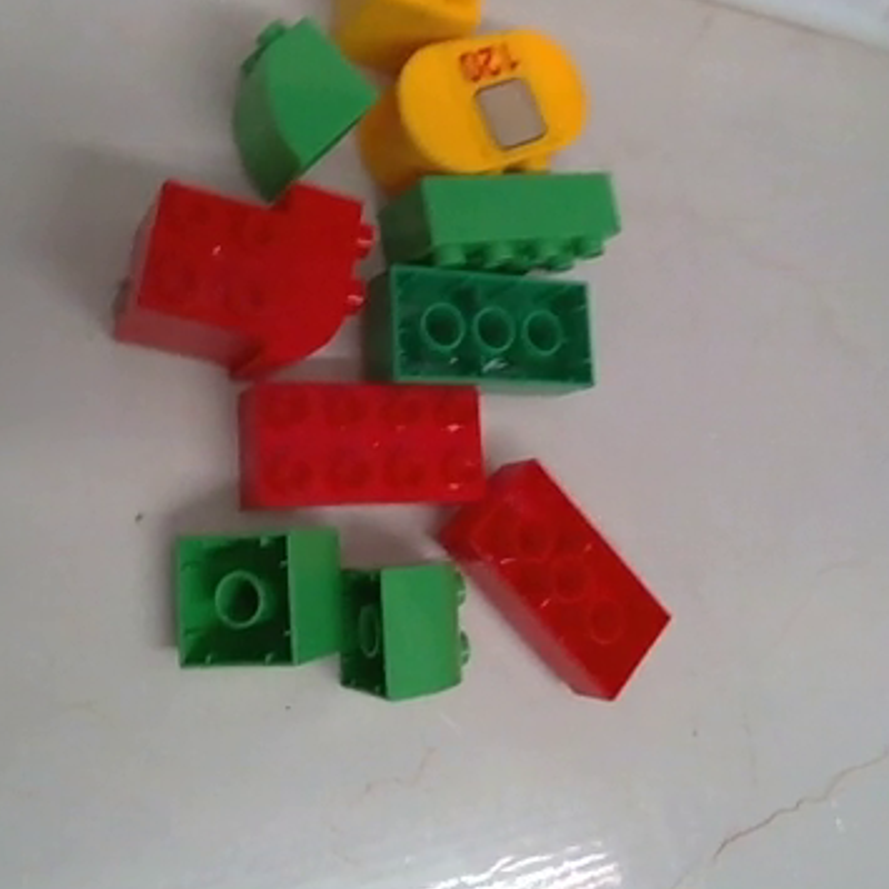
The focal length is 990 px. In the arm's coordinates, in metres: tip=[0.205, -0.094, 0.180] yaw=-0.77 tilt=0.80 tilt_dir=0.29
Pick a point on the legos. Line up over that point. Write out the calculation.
Legos: pixel (424, 391)
Where the gripper would land: (130, 651)
Offset right in the image ~ 0.070 m
Offset up in the image ~ 0.066 m
Image right, in the arm's axes = (cos(yaw), sin(yaw)) = (cos(-0.77), sin(-0.77)) = (0.718, -0.696)
Image up, in the arm's axes = (-sin(yaw), cos(yaw)) = (0.696, 0.718)
Move = offset right * image right + offset up * image up = 0.070 * (0.718, -0.696) + 0.066 * (0.696, 0.718) = (0.096, -0.001) m
Goal = tip + move = (0.205, -0.094) + (0.096, -0.001) = (0.301, -0.095) m
Length of the move = sqrt(0.096**2 + (-0.001)**2) = 0.096 m
Lined up to begin with (within 0.02 m)? 0.096 >= 0.02, so no
